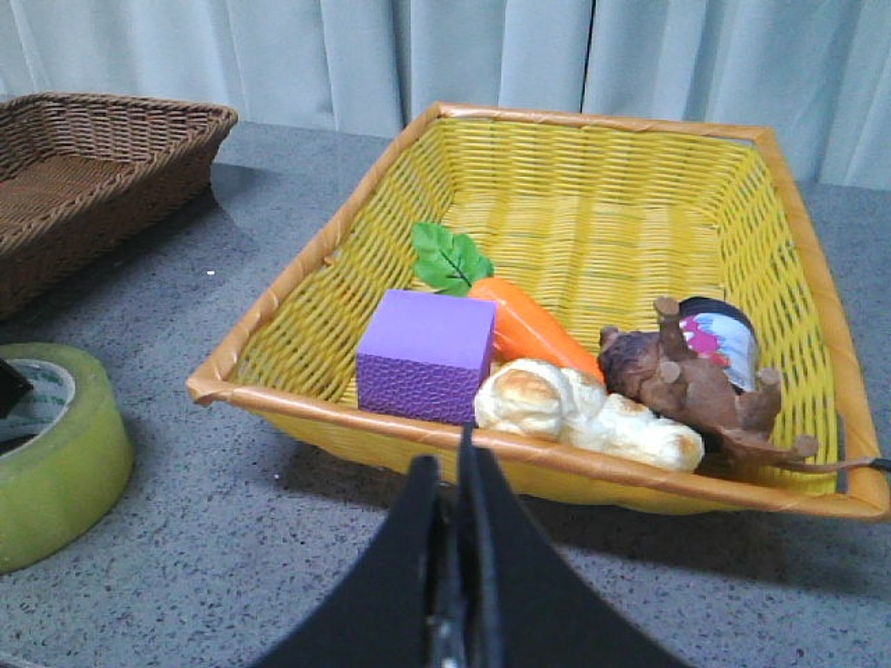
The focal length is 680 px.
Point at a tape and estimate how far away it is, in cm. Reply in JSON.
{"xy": [66, 451], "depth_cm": 30.2}
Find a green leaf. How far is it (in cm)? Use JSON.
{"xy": [450, 265], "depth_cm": 42.9}
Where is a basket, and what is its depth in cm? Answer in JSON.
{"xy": [604, 215], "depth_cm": 58.2}
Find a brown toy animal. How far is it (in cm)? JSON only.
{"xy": [650, 368], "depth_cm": 31.2}
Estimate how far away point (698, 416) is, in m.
0.305
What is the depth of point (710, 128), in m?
0.566
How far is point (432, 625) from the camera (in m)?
0.070
